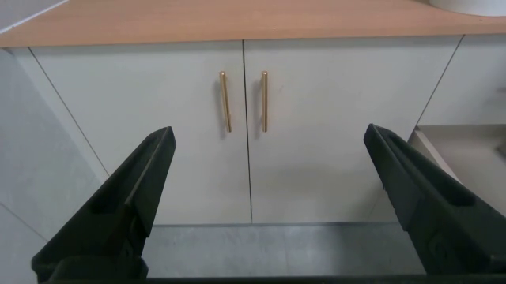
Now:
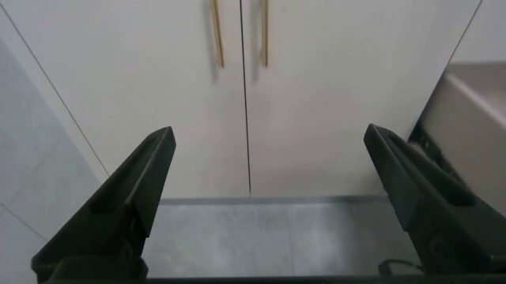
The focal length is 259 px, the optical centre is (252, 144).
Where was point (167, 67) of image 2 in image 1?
[182, 126]
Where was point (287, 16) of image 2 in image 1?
[282, 92]
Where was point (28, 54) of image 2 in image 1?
[67, 116]
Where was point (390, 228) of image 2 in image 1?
[375, 249]
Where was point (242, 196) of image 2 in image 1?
[243, 222]
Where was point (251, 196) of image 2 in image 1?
[252, 222]
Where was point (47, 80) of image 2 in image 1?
[80, 134]
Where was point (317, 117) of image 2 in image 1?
[309, 162]
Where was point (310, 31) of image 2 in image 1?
[301, 102]
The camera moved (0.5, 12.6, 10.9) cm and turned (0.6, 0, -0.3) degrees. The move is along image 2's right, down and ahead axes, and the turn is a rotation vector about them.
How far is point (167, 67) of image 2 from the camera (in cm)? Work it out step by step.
Match in image 1: (182, 126)
Lens distortion: small
Corrected for the turn = (182, 126) rotated by (-0.6, 0, 0.3) degrees = (182, 128)
Parallax in y = 128 - 67 = 61 px
Pixels from centre = 128 - 144 = -16 px
Depth = (focal length * move down - pixels from centre * move ahead) / parallax = (259 * 12.6 - (-16) * 10.9) / 61 = (3263.4 - (-174.4)) / 61 = 3437.8 / 61 = 56.4 cm
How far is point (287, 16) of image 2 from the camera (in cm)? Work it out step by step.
Match in image 1: (282, 92)
Lens distortion: small
Corrected for the turn = (282, 92) rotated by (-0.6, 0, 0.3) degrees = (282, 95)
Parallax in y = 95 - 16 = 79 px
Pixels from centre = 95 - 144 = -49 px
Depth = (focal length * move down - pixels from centre * move ahead) / parallax = (259 * 12.6 - (-49) * 10.9) / 79 = (3263.4 - (-534.1)) / 79 = 3797.5 / 79 = 48.1 cm
